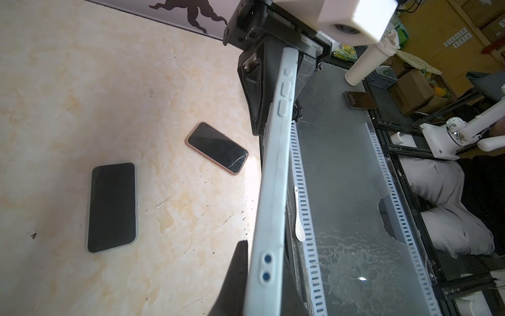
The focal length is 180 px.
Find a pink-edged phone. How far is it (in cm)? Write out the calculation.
Location: (209, 142)
Edge pixels: (192, 131), (243, 164)
Span in the image = √((243 - 192)² + (164 - 131)²) = 61 px
Physical span ≈ 15.0 cm
Distance = focal length · physical span / span in the image = 180 · 15.0 / 61 = 44.3 cm
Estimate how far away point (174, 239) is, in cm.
35.2
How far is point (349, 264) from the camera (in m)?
0.45
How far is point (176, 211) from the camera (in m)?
0.37
